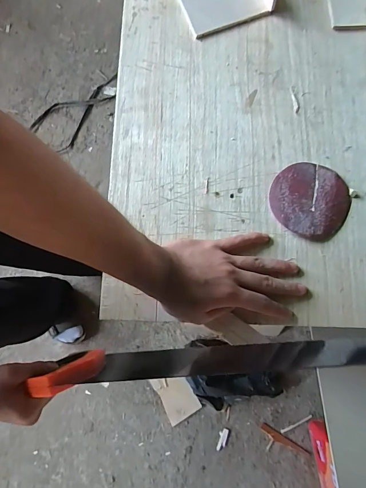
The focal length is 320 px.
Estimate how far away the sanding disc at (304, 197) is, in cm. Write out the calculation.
Endpoints: (268, 202), (351, 202)
True size ≈ 10.2 cm
Size in pixels = 351 - 268 = 83 px
Depth = focal length · true size / size in pixels = 320 · 10.2 / 83 = 39.3 cm
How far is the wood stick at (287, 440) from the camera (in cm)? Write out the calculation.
Endpoints: (261, 424), (309, 456)
True size ≈ 18.8 cm
Size in pixels = √((309 - 261)² + (456 - 424)²) = 58 px
Depth = focal length · true size / size in pixels = 320 · 18.8 / 58 = 103.7 cm
